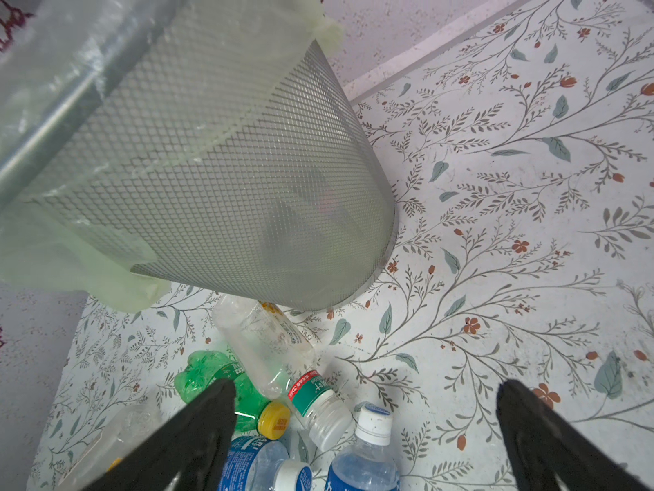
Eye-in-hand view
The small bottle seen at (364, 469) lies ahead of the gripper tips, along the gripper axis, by 6.0 centimeters.
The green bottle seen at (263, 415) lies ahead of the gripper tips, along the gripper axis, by 11.6 centimeters.
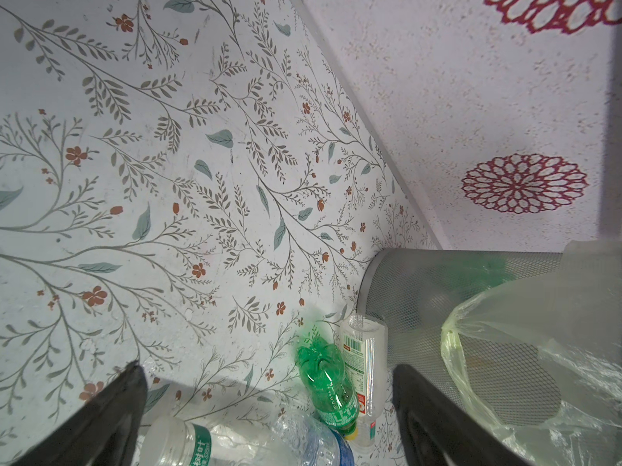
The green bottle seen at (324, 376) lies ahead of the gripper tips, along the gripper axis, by 15.4 centimeters.
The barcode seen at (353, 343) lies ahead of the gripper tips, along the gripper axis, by 21.0 centimeters.
